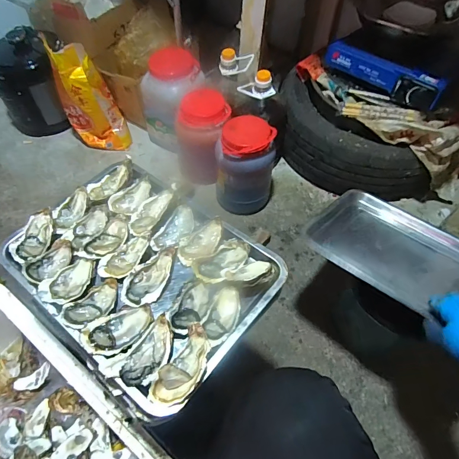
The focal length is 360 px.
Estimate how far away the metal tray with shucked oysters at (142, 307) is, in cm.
56.0
